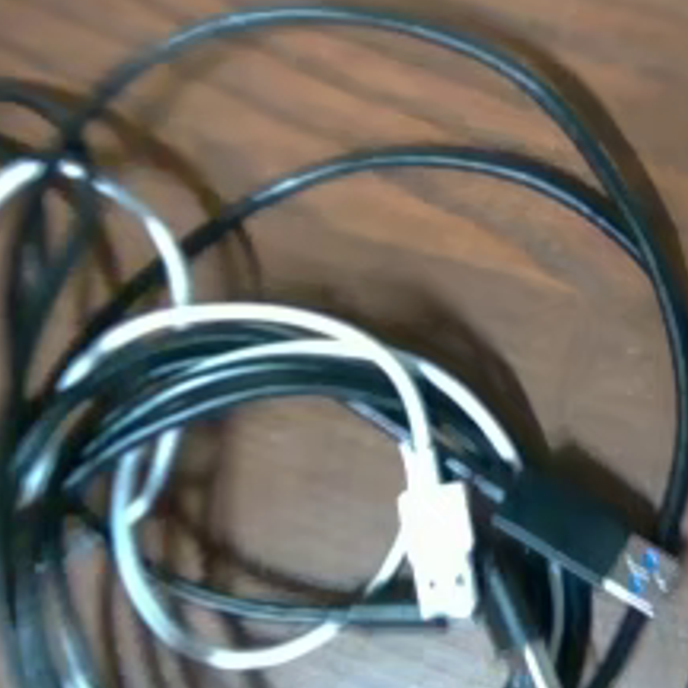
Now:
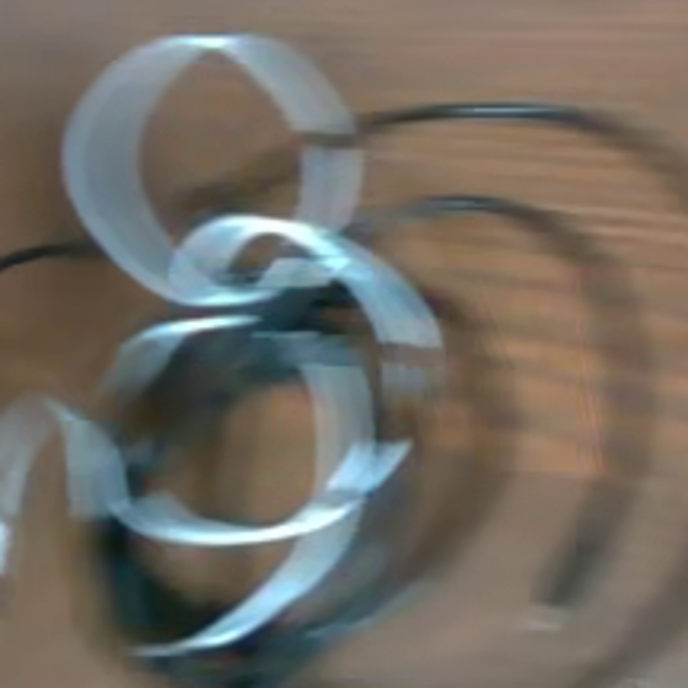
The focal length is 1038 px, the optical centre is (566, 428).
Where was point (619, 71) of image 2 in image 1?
out of view
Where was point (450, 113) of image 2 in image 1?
out of view
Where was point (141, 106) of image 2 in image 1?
out of view
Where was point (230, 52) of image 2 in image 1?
out of view
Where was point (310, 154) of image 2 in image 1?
out of view
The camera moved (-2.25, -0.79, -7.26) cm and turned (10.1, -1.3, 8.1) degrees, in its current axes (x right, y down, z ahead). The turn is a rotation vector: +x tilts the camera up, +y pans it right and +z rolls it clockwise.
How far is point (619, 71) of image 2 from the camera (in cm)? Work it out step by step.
Same point in image 1: out of view, so can't triangulate
Depth: about 35.6 cm
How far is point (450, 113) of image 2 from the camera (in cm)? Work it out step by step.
Same point in image 1: out of view, so can't triangulate
Depth: about 36.8 cm
